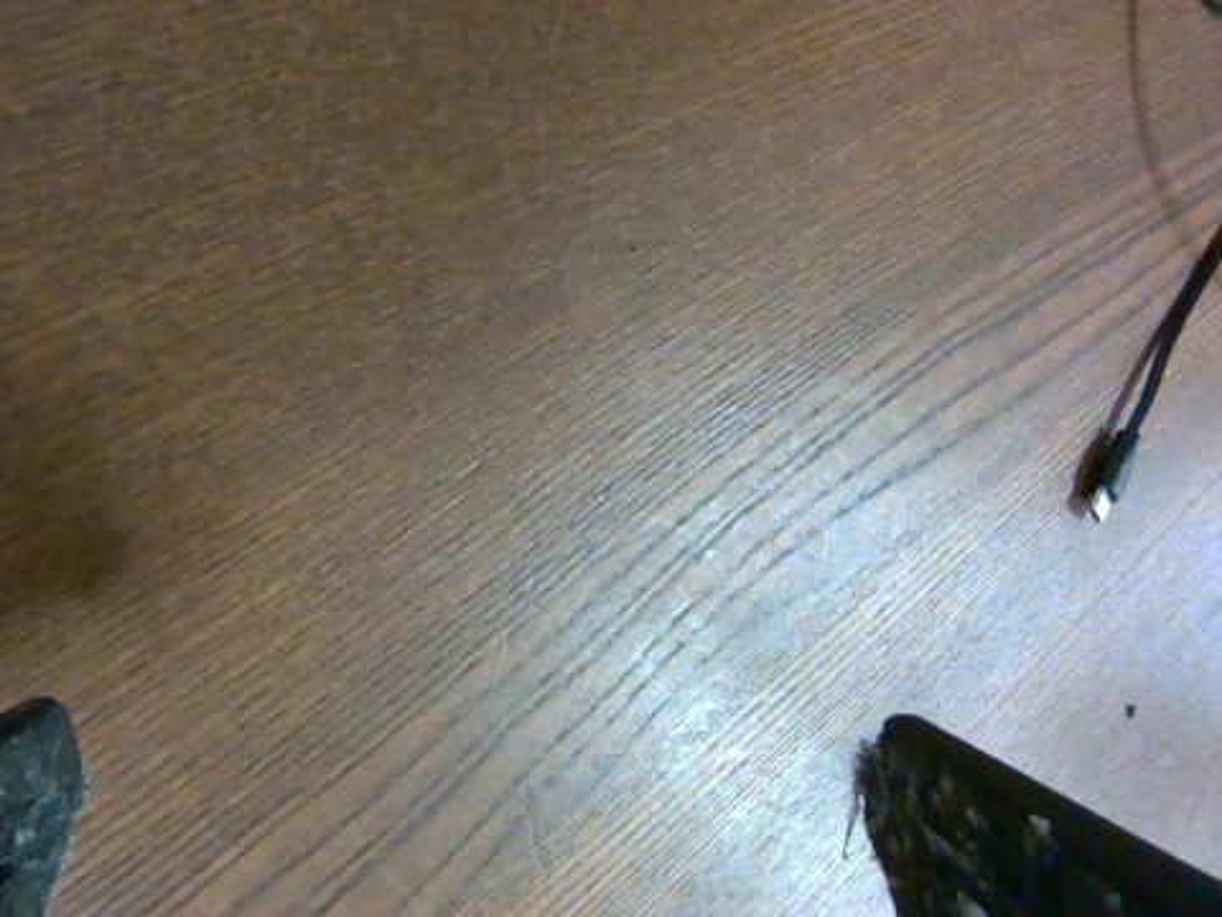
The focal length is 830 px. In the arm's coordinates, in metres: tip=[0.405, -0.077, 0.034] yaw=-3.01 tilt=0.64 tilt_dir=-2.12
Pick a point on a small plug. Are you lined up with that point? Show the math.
Small plug: at (1118, 454)
Spot straight below the gripper: (364, 667)
Offset right in the picture ≈ 0.225 m
Offset up in the picture ≈ 0.041 m
Picture right, in the arm's axes = (cos(yaw), sin(yaw)) = (cos(-3.01), sin(-3.01)) = (-0.991, -0.131)
Picture up, in the arm's axes = (-sin(yaw), cos(yaw)) = (0.131, -0.991)
Move = offset right × picture right + offset up × picture up = 0.225 × (-0.991, -0.131) + 0.041 × (0.131, -0.991) = (-0.218, -0.070) m
Goal = tip + move = (0.405, -0.077) + (-0.218, -0.070) = (0.187, -0.147) m
Distance to move = √((-0.218)² + (-0.070)²) = 0.229 m
Lined up (within 0.02 m)? 0.229 ≥ 0.02, so no
